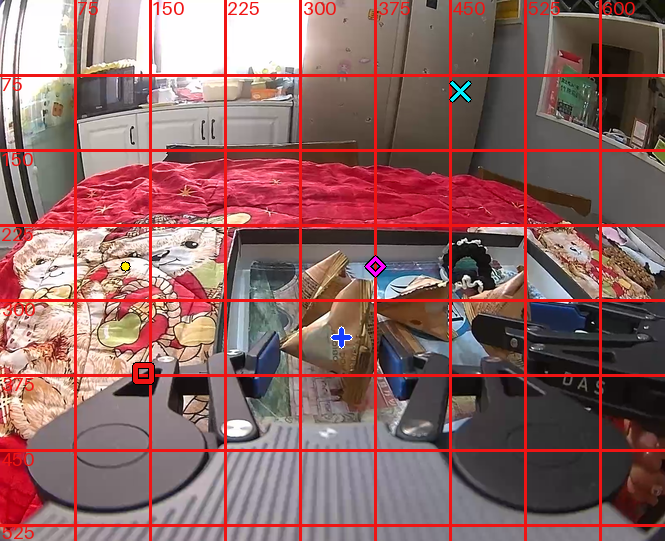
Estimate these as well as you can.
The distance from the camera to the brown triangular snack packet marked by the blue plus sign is 136 millimetres.
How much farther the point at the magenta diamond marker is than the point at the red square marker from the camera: 201 millimetres.
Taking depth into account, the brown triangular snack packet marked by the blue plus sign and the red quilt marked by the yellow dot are 236 millimetres apart.
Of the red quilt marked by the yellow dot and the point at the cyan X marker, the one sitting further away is the point at the cyan X marker.
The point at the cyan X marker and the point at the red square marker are 1605 millimetres apart.
